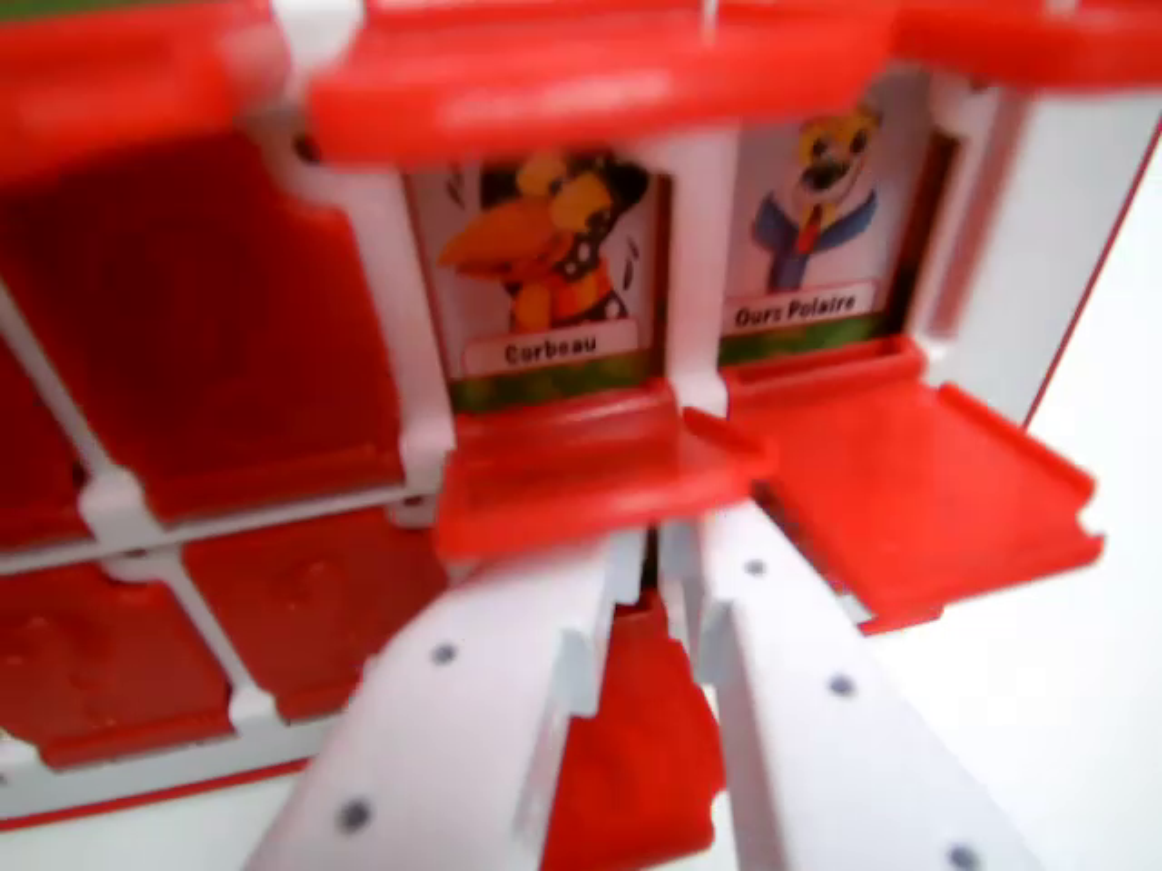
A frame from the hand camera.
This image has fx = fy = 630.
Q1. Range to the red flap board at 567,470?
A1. That's 6.5 centimeters.

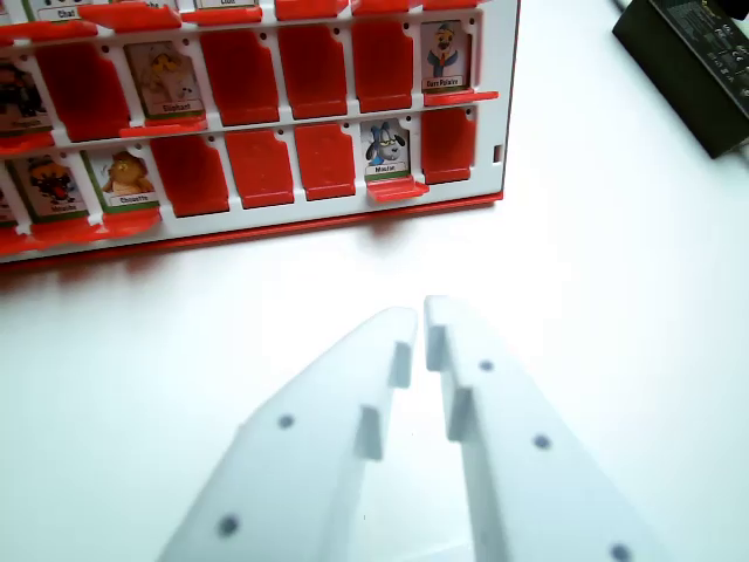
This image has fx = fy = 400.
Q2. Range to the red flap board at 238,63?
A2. That's 17.3 centimeters.

